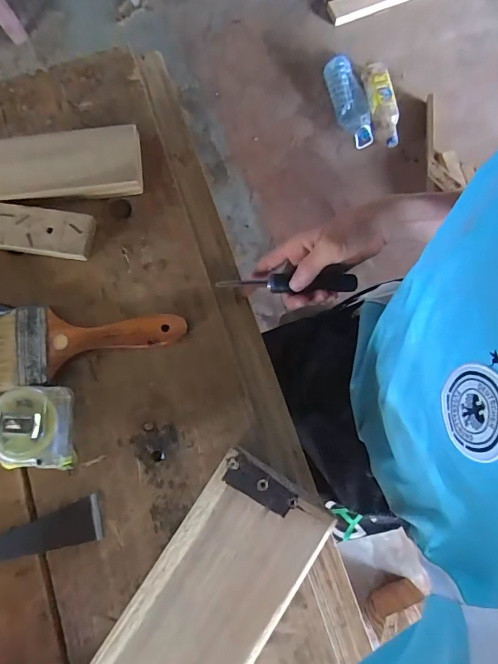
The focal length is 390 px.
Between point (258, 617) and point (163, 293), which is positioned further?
point (163, 293)

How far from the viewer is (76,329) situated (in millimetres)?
355

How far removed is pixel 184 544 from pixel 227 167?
48.40 inches

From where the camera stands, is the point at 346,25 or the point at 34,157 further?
the point at 346,25

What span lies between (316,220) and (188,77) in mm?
670

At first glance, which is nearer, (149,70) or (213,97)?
(149,70)

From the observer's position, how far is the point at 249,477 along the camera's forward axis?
0.30 metres

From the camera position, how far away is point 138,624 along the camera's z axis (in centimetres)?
28.5

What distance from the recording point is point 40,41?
1386 mm

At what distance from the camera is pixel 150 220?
1.272ft

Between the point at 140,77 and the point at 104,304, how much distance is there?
9.86 inches

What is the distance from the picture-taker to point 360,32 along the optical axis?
133.6 centimetres

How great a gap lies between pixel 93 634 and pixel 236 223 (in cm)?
108.3

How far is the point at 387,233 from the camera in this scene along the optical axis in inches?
14.33

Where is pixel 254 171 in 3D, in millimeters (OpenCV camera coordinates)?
(19, -533, 1309)

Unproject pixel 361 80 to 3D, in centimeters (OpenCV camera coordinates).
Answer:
(36.5, -81.7, 128.0)

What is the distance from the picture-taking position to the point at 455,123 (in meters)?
1.30

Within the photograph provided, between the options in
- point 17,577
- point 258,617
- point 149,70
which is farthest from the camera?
point 149,70

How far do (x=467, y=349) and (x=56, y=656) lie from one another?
38.6 centimetres

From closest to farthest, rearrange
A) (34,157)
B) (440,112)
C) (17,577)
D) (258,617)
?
1. (258,617)
2. (17,577)
3. (34,157)
4. (440,112)

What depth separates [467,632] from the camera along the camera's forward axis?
0.560ft

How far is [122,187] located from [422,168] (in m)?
1.21

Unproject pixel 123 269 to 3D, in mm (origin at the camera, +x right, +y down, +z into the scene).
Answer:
(-119, -60, 376)
